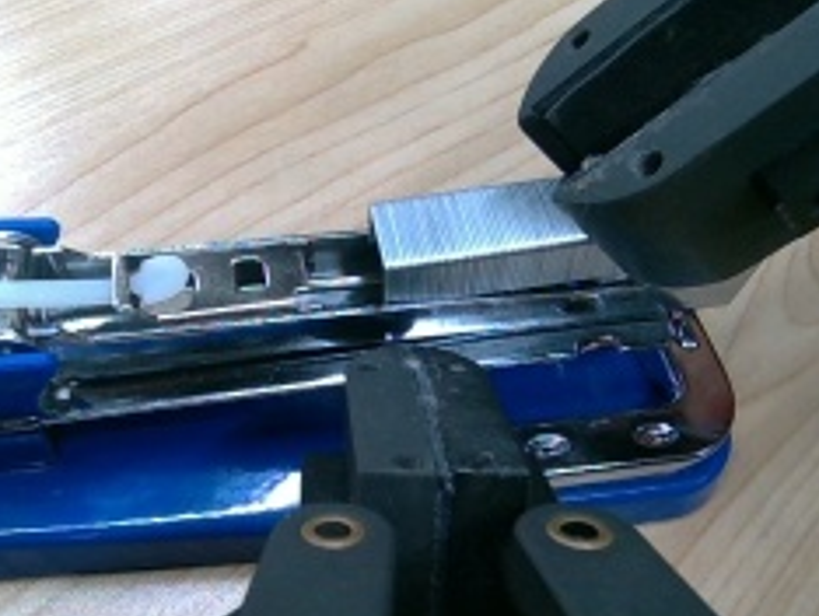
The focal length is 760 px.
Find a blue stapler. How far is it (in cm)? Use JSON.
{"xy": [89, 393], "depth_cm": 10.1}
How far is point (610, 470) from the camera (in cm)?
11.2
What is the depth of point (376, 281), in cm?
10.5
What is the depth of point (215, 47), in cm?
18.6
